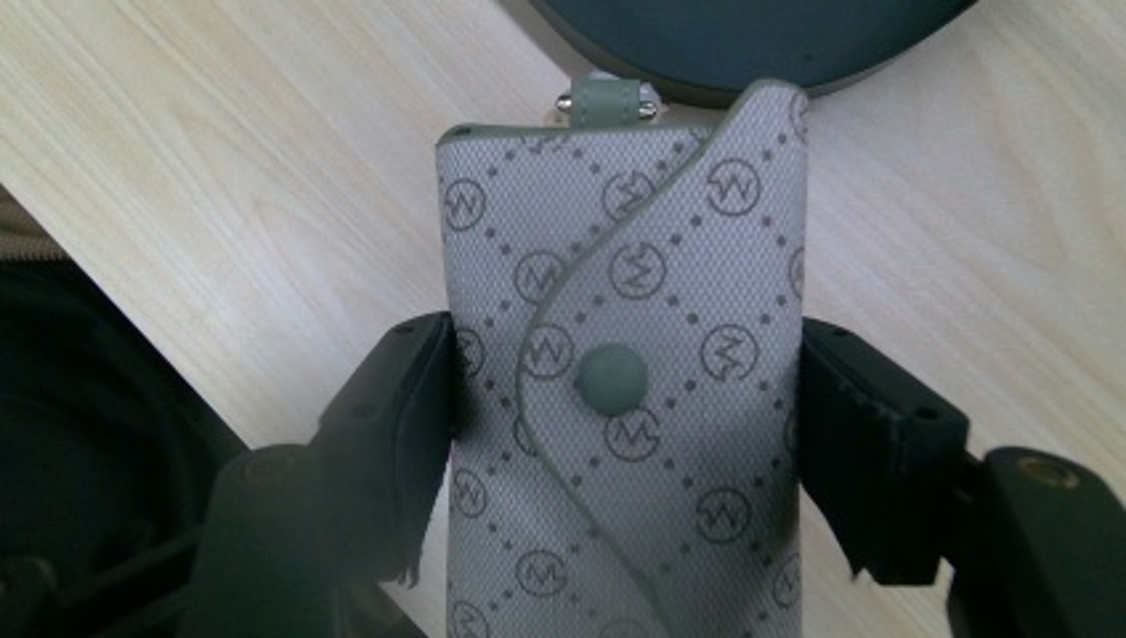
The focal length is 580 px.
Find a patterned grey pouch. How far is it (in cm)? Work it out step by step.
Location: (622, 229)
Edge pixels: (463, 360), (795, 360)
Span in pixels = 795 - 463 = 332 px
Actual span: about 5.0 cm
Depth = focal length * actual span / span in pixels = 580 * 5.0 / 332 = 8.7 cm
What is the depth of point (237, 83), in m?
0.192
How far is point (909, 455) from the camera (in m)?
0.067
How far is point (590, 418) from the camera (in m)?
0.084
